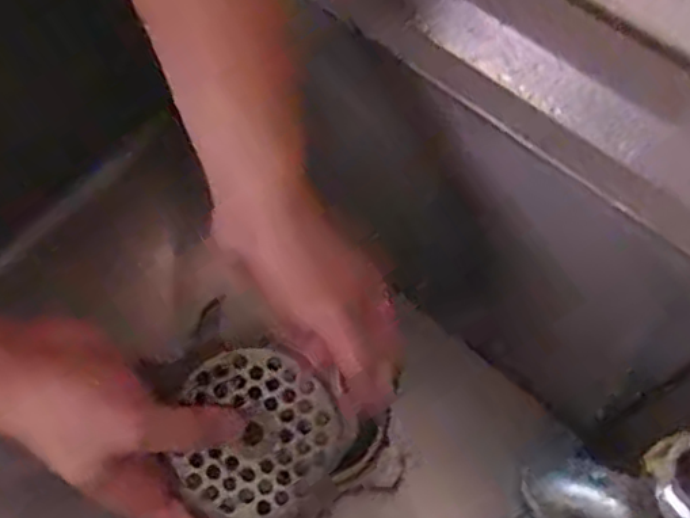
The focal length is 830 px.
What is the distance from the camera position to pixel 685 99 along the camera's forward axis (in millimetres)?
463

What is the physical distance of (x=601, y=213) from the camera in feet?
1.529

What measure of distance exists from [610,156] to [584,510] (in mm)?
257

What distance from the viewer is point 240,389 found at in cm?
44.5

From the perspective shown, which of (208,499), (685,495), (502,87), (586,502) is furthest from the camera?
(502,87)

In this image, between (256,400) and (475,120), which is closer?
(256,400)

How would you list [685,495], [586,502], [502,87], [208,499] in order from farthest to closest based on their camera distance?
[502,87] → [208,499] → [586,502] → [685,495]

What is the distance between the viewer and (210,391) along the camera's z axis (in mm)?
444

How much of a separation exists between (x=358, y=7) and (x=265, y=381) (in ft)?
0.758

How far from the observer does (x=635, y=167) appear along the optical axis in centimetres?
46.3

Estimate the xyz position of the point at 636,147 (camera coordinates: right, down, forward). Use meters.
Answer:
(0.157, -0.061, 0.464)

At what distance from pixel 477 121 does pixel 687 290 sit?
146 millimetres

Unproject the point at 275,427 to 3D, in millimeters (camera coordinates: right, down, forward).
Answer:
(-38, 91, 445)

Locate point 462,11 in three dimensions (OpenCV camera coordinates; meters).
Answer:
(0.066, -0.141, 0.479)

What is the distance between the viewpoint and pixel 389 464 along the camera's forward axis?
61.0 cm

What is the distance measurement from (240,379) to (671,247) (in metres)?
0.238

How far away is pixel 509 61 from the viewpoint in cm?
47.6

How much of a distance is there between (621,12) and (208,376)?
30.9 centimetres

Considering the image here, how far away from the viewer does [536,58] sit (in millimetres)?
473

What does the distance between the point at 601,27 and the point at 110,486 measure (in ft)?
1.202

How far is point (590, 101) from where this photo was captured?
0.468m

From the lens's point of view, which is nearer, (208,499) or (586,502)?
(586,502)
